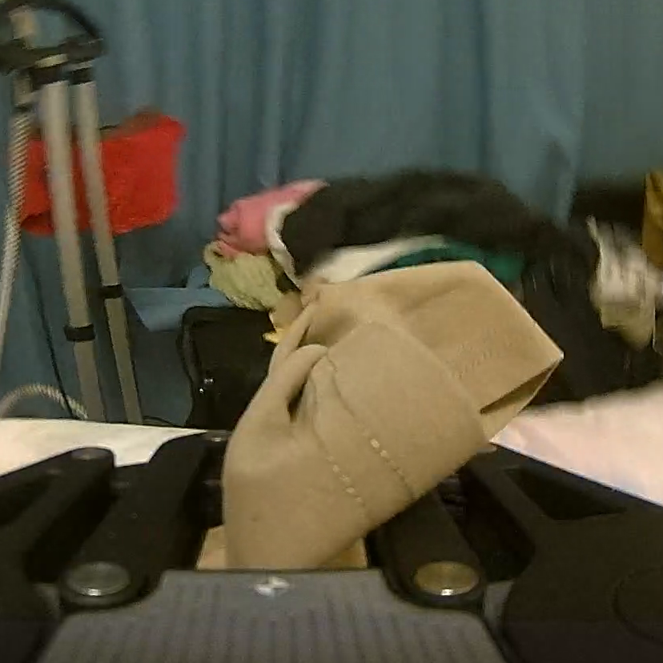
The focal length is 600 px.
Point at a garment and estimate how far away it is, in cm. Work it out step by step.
Position in the image: (466, 208)
Endpoints: (281, 229), (531, 209)
Apparent size = sqrt((531 - 281)^2 + (229 - 209)^2) = 251 px
True size ≈ 45.2 cm
Depth = focal length * true size / apparent size = 600 * 45.2 / 251 = 108.0 cm
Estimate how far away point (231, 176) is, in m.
1.418
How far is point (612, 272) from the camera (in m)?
1.034
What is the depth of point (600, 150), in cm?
137.2
